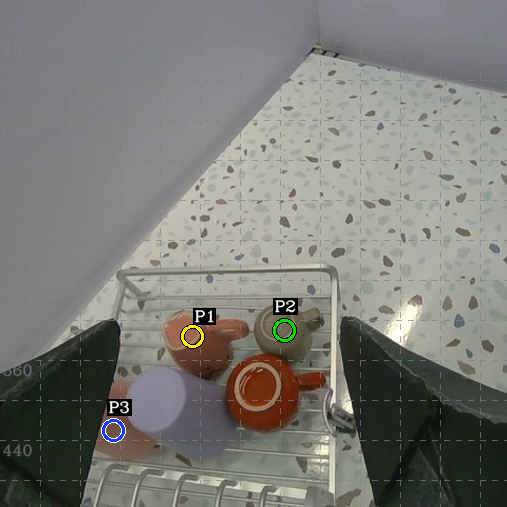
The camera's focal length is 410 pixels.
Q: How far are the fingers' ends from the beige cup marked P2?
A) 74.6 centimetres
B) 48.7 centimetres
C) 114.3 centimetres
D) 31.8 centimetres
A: D
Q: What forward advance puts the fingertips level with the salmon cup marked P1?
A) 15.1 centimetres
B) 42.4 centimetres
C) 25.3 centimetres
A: A
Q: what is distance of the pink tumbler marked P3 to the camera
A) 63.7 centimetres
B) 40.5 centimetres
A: B
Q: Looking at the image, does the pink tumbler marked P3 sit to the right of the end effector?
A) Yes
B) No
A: B
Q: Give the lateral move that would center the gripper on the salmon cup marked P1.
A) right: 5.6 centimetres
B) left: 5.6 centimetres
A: B
